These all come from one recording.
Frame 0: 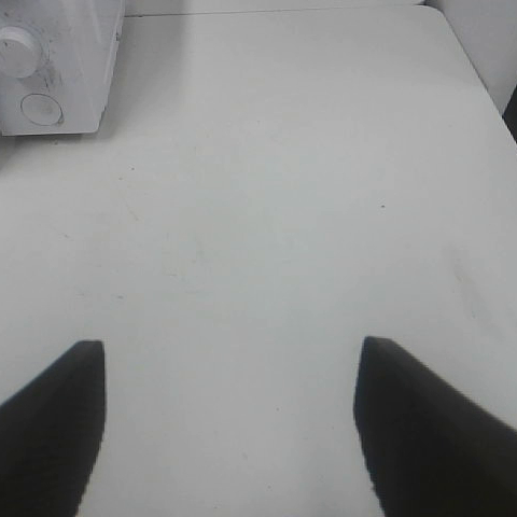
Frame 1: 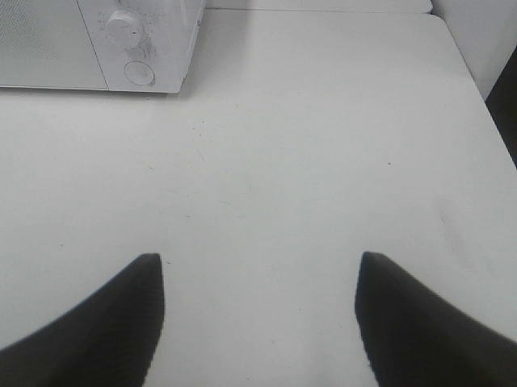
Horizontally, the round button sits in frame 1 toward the left.
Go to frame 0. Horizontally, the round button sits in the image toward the left.
